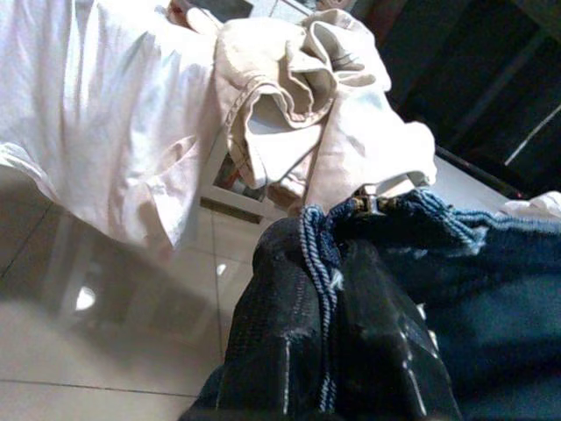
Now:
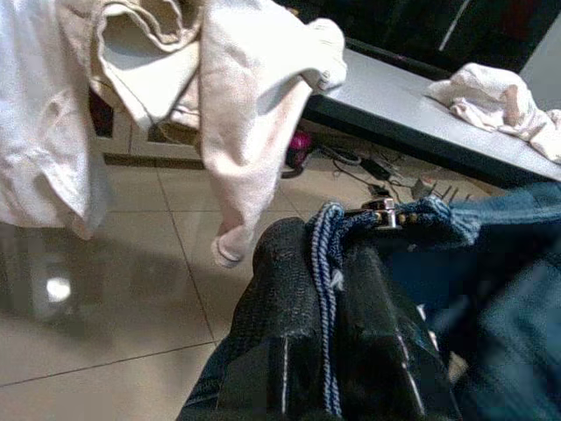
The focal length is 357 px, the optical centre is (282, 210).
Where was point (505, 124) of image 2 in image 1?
out of view
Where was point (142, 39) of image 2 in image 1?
[275, 113]
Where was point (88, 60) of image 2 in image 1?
[231, 122]
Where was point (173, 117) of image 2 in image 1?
[282, 183]
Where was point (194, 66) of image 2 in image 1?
[313, 144]
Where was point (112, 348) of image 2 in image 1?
[127, 375]
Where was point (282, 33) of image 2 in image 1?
[396, 136]
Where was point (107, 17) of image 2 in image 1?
[261, 94]
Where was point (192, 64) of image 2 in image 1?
[312, 142]
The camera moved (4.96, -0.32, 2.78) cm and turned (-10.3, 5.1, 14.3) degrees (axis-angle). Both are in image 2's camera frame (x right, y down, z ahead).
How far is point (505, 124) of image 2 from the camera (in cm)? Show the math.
Same point in image 1: out of view, so can't triangulate
Depth ≈ 56.1 cm
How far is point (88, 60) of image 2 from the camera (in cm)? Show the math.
Same point in image 1: (231, 122)
Lens distortion: small
Without the rotation = (231, 122) rotated by (10.3, -5.1, -14.3) degrees = (164, 69)
Shift in x = 164 - 88 = 76 px
Pixels from centre = 164 - 282 = -118 px
Depth = (focal length × move right - pixels from centre × move ahead) / shift = (357 × 4.96 - (-118) × 2.78) / 76 = (1770.72 - (-328.04)) / 76 = 2098.76 / 76 = 27.6 cm
